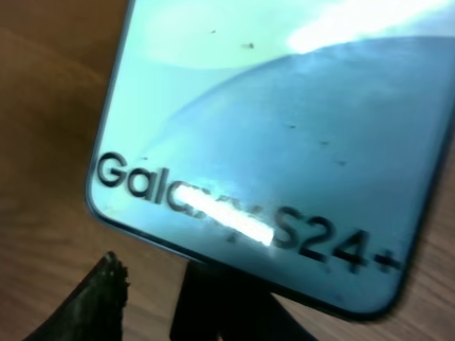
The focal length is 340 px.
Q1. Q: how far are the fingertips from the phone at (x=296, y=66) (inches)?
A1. 2.5 in.

